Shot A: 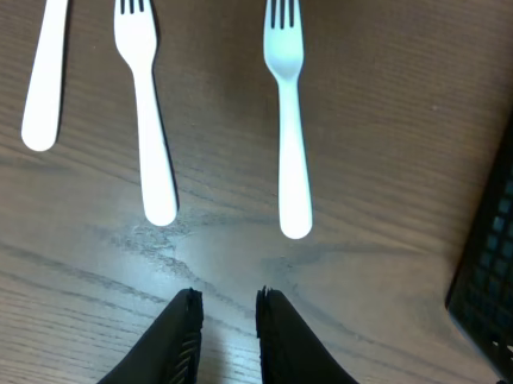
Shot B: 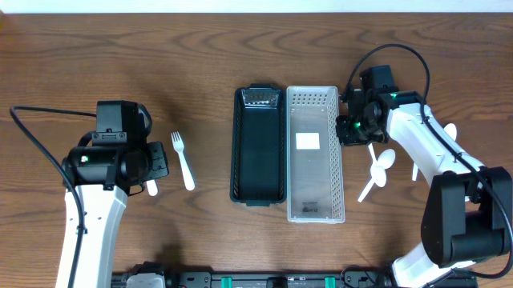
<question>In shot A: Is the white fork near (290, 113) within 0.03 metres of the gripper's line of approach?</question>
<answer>Nope</answer>
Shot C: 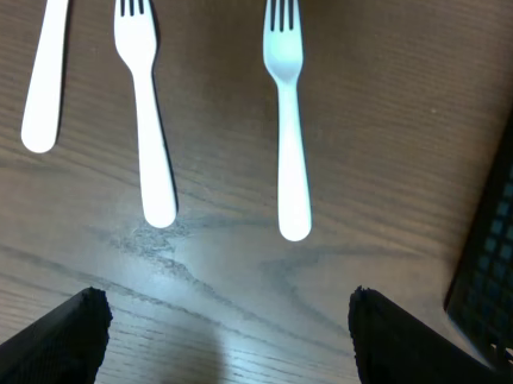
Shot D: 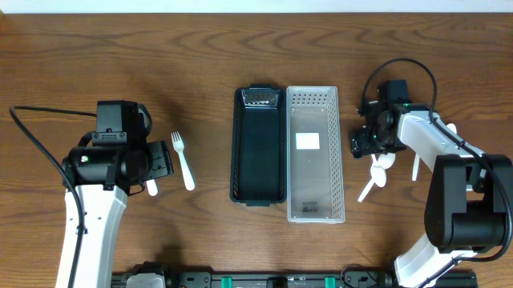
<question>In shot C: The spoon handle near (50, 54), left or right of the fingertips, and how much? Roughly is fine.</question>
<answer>Left by 0.11 metres</answer>
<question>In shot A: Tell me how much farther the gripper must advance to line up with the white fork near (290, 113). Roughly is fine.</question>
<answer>0.18 metres</answer>
